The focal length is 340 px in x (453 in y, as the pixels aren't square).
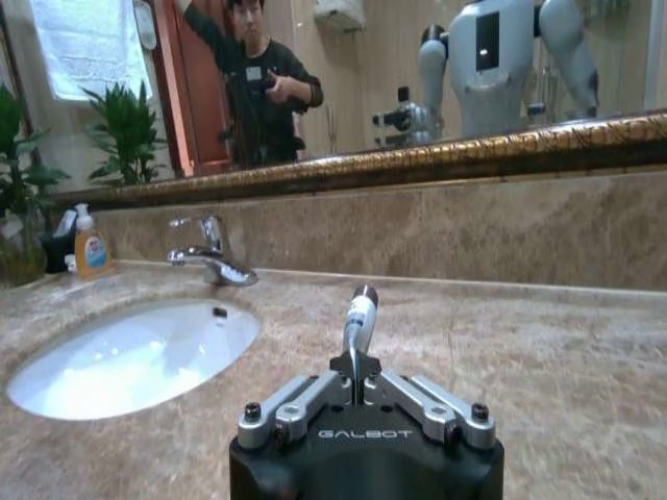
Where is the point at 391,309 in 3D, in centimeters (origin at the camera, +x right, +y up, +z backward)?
(8.7, -6.3, -52.9)

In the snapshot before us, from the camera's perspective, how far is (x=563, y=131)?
1.506ft

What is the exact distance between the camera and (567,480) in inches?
9.85

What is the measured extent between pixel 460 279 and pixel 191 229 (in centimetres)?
69.1

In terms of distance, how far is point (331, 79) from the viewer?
8.385ft

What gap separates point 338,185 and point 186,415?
40.7cm

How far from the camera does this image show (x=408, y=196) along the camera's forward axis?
23.51 inches

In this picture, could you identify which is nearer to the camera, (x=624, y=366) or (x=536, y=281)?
(x=624, y=366)

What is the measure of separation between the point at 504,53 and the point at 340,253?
88.5cm

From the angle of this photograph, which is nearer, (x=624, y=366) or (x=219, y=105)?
(x=624, y=366)

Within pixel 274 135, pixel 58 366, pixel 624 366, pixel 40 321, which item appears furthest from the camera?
pixel 274 135

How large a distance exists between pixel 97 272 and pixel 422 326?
975 millimetres

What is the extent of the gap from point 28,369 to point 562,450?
70.8 centimetres

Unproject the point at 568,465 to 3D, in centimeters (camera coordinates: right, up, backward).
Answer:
(18.1, -12.2, -26.1)

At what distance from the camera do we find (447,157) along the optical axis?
54.1cm

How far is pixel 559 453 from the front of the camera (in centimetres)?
27.1

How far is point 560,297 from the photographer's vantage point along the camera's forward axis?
1.573ft

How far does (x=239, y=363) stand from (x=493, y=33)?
1.171 metres

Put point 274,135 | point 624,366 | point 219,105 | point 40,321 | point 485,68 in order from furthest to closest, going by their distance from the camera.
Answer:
point 219,105
point 274,135
point 485,68
point 40,321
point 624,366

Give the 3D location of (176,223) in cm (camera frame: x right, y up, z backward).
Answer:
(-42.5, 6.6, -91.0)

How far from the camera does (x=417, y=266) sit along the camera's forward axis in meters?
0.609

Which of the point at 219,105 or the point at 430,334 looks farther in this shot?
the point at 219,105

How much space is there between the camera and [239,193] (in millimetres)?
794
